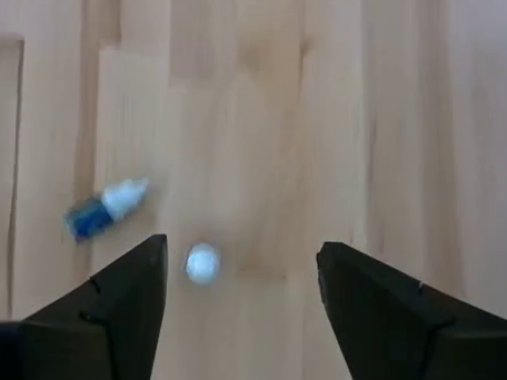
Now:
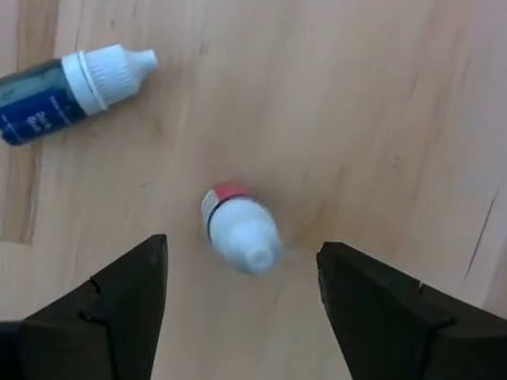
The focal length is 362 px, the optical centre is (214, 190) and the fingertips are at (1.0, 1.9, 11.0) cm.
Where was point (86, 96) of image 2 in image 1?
[113, 211]
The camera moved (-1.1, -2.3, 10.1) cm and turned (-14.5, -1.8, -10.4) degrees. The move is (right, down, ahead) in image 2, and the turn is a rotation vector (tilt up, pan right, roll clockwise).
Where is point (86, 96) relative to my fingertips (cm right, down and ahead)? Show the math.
Same point in image 1: (113, 211)
Lens distortion: small
Without the rotation = (113, 211) rotated by (14.5, 1.8, 10.4) degrees = (129, 101)
Parallax in x = 129 - 86 = 43 px
Pixels from centre = 129 - 214 = -85 px
Depth = (focal length · move right - pixels from centre · move ahead) / parallax = (362 · (-1.1) - (-85) · 10.1) / 43 = (-398.2 - (-858.5)) / 43 = 460.3 / 43 = 10.7 cm
Right of the camera = (x - centre x) · depth / focal length = (86 - 214) · 10.7 / 362 = -3.8 cm
Down from the camera = (y - centre y) · depth / focal length = (96 - 190) · 10.7 / 362 = -2.8 cm
From the fingertips = (right, down, depth) - fingertips = (-3.8, -2.8, 10.7) - (1.0, 1.9, 11.0) = (-4.8, -4.7, -0.3) cm
Between the fingers? no
